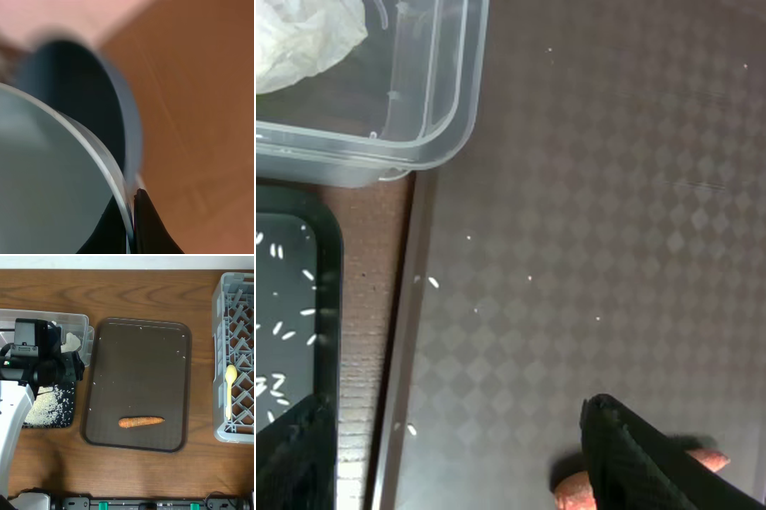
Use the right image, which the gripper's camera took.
| sideways alignment to the brown diamond-textured serving tray located at 639,212 | Right 115mm |
| the brown diamond-textured serving tray located at 639,212 distance along gripper axis | 200mm |
